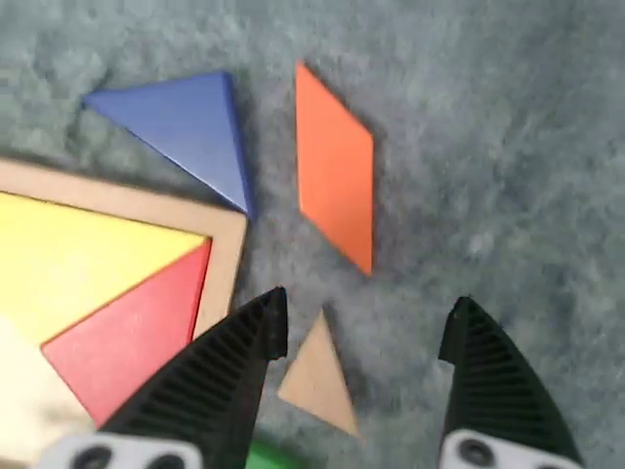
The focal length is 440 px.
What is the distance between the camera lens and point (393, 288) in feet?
0.530

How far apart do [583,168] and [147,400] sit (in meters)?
0.156

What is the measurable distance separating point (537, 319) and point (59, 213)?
17.1 cm

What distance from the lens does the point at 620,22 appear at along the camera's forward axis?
150 mm

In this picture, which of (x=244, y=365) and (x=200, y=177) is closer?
(x=244, y=365)

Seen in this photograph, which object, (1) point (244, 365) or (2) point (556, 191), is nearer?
(1) point (244, 365)

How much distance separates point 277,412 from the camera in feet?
0.545

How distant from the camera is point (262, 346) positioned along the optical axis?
11.0cm

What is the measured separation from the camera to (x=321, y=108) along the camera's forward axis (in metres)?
0.145

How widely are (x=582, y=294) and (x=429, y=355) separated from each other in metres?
0.060

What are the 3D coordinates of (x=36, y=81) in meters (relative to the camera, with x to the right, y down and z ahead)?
(-0.089, -0.049, 0.147)

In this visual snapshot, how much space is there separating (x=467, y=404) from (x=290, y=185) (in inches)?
3.64

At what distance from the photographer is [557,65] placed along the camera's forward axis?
0.498 ft

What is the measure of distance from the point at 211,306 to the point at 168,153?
0.053 meters

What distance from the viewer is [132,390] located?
15.5cm

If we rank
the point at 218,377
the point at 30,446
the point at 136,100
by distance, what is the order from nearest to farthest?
the point at 218,377
the point at 136,100
the point at 30,446

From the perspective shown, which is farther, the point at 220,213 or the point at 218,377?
the point at 220,213

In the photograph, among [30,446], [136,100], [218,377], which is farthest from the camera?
[30,446]

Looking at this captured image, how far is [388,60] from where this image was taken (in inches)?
5.92

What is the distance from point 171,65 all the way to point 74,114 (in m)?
0.036

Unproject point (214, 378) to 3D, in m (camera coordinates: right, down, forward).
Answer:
(-0.019, 0.031, 0.093)

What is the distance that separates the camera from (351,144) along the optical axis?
0.147 m

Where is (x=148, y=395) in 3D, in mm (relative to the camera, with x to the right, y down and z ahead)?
(-30, 32, 85)
